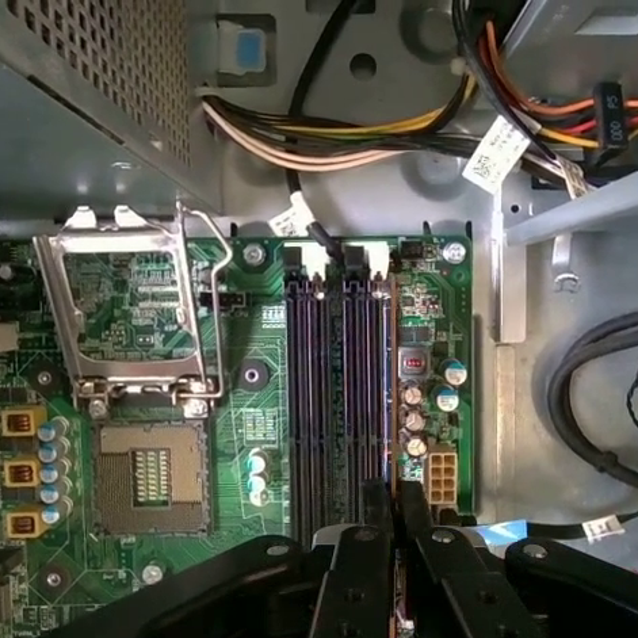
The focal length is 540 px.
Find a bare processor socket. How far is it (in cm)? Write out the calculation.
Location: (152, 473)
Edge pixels: (95, 478), (206, 478)
Size in the image = 206 - 95 = 111 px
Actual size ≈ 4.0 cm
Distance = focal length · actual size / size in the image = 540 · 4.0 / 111 = 19.5 cm
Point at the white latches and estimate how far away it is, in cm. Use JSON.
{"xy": [378, 256], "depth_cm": 17.6}
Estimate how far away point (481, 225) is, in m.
0.203
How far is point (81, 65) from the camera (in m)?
0.091
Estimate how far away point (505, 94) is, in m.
0.155
